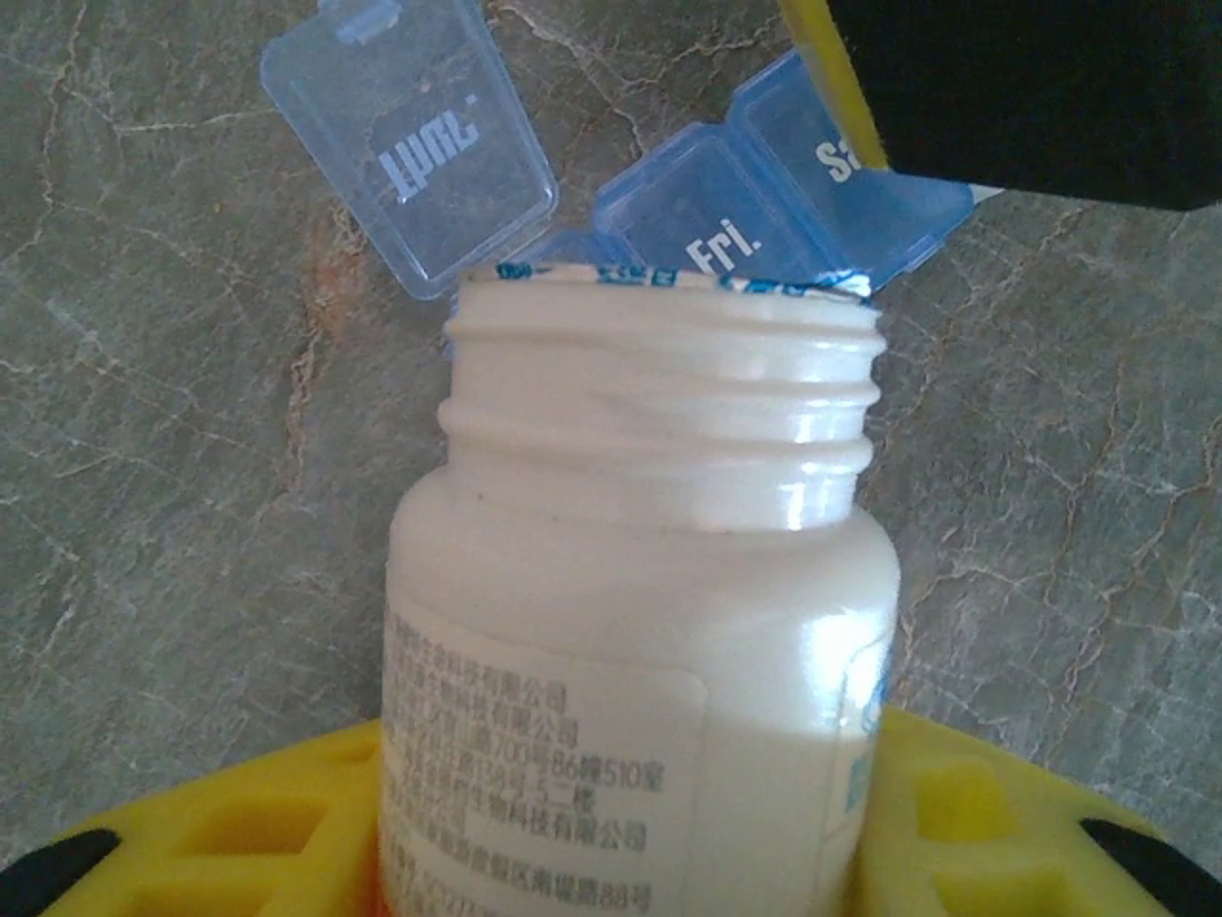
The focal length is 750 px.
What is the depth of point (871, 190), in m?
0.122
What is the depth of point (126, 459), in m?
0.127
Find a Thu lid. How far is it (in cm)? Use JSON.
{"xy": [411, 144], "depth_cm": 10.0}
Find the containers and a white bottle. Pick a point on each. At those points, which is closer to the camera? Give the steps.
Containers: pixel (716, 220), depth ≈ 11.9 cm
White bottle: pixel (648, 574), depth ≈ 5.4 cm
Comparison: 5.4 < 11.9
Closer to the camera: white bottle
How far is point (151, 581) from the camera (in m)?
0.127
